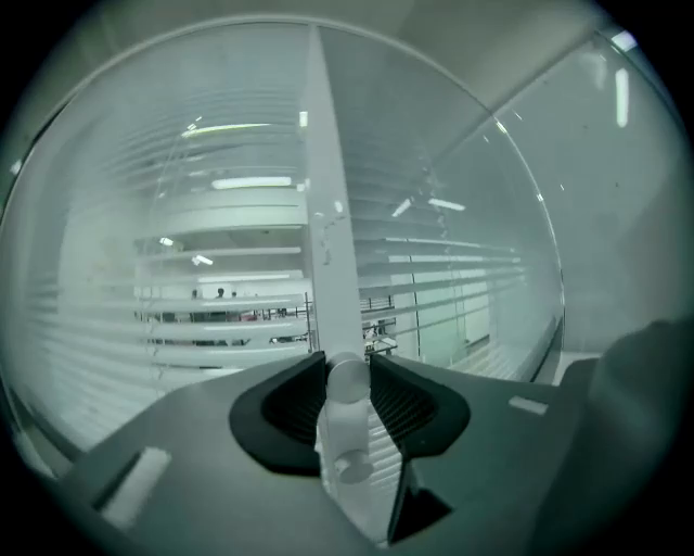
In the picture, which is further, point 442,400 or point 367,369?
point 367,369

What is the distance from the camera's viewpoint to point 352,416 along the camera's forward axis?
98 millimetres

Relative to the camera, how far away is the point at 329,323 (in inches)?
4.25

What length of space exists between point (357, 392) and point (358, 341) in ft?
0.117

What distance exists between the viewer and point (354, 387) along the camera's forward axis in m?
0.098

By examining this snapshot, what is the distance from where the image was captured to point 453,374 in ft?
0.201

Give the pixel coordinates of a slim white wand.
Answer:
(350, 429)

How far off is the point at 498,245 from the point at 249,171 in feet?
1.469

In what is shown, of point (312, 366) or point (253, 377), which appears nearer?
point (253, 377)

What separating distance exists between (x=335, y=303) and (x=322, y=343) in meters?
0.029

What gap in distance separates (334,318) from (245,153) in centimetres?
21.1

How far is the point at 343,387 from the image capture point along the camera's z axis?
97mm

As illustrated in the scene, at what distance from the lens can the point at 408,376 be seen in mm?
67

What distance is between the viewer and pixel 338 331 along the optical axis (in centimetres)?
10.8

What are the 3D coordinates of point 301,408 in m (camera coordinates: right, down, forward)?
(-0.023, 0.068, 0.069)

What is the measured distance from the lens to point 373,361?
0.310ft

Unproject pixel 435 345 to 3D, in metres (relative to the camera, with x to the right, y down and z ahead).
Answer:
(0.117, 0.094, 0.193)
